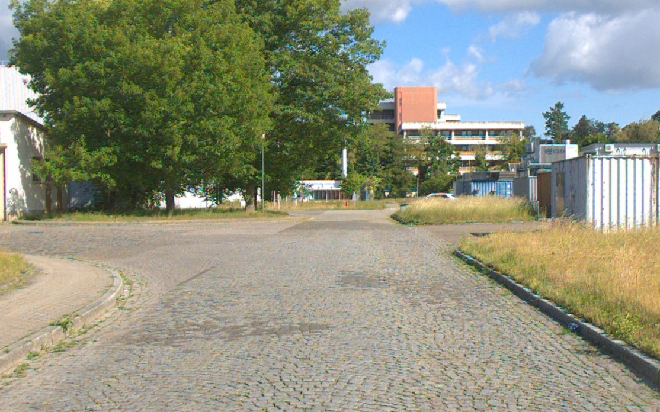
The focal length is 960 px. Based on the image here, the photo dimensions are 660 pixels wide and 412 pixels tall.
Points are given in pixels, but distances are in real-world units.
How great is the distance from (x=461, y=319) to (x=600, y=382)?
374cm

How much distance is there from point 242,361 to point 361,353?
1.16 metres

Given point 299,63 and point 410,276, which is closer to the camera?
point 410,276

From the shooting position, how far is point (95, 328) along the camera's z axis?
39.1 feet

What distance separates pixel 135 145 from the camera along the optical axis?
54.2 m

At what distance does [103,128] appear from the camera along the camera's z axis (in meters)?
50.8

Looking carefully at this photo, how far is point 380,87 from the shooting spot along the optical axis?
6805cm

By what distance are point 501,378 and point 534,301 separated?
20.5 ft

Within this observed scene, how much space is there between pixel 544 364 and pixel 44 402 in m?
4.46

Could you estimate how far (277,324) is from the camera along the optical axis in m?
11.3

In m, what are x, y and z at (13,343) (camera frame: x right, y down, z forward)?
(-3.26, 1.35, 10.10)

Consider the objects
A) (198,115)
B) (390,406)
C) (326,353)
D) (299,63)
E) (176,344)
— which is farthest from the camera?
(299,63)

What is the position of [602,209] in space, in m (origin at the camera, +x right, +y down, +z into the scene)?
(8.52, 0.09, 29.53)

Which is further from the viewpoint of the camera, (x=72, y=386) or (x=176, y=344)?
(x=176, y=344)

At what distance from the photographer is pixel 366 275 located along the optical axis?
17.9 m

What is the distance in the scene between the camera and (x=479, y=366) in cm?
859

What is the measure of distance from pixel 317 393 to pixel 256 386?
0.56 meters

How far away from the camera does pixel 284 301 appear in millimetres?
13739

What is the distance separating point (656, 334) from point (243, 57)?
161ft

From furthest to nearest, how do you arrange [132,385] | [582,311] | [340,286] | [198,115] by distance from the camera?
[198,115], [340,286], [582,311], [132,385]

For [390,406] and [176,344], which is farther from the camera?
[176,344]

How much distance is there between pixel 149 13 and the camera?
5215 cm

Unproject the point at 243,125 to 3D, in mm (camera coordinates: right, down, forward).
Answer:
(-4889, -4330, 54344)
